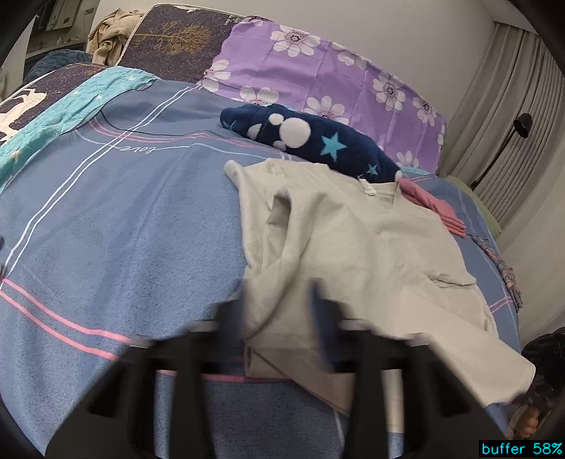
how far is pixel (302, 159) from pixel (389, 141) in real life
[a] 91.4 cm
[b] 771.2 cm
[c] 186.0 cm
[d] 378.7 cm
a
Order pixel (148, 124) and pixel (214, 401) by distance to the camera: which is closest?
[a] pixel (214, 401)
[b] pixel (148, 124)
a
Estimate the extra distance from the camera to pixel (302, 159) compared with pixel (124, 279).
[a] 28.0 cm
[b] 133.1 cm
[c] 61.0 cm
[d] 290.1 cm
a
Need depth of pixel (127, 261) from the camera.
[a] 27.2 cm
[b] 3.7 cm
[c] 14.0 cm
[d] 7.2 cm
c
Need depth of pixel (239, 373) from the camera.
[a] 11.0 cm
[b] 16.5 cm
a
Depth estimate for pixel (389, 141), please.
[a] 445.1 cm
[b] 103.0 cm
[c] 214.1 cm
b
